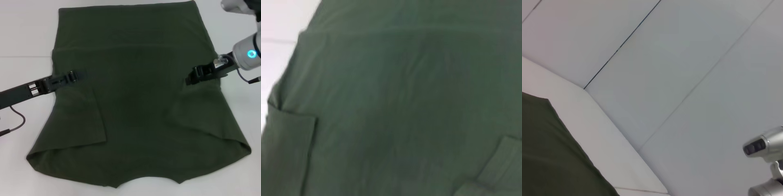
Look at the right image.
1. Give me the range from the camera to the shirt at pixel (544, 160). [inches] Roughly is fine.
About 21 inches.
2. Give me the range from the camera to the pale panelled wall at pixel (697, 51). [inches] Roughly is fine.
About 42 inches.
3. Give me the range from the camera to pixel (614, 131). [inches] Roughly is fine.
About 42 inches.
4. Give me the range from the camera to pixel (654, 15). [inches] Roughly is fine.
About 46 inches.
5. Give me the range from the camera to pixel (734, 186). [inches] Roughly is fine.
About 34 inches.
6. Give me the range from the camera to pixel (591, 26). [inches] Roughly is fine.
About 42 inches.
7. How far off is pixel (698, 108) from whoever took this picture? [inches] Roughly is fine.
Estimated at 39 inches.
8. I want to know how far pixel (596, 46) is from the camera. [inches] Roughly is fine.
The depth is 45 inches.
